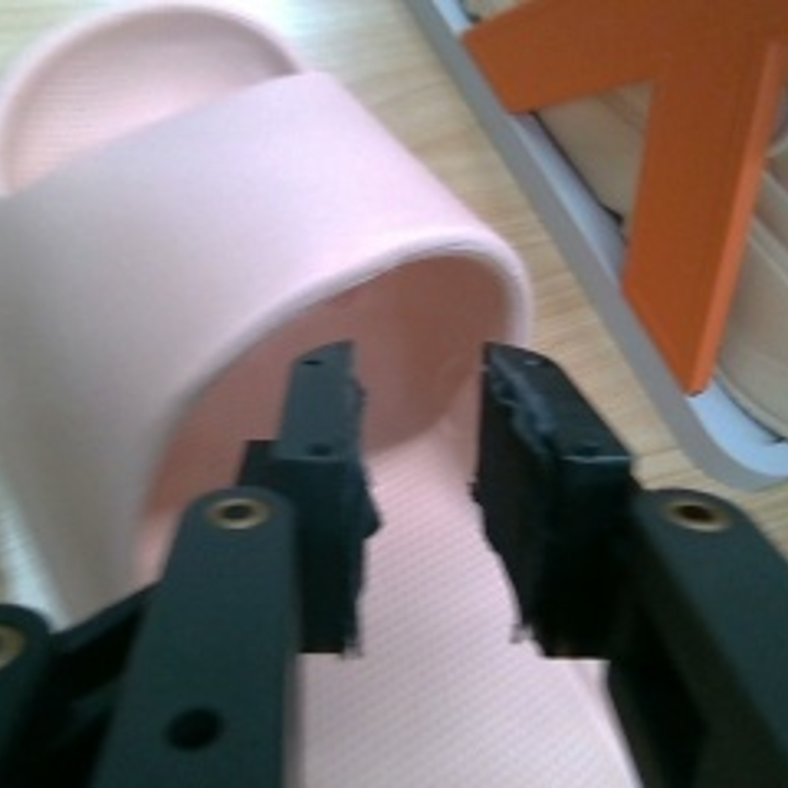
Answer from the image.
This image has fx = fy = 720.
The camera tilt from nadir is 31°.
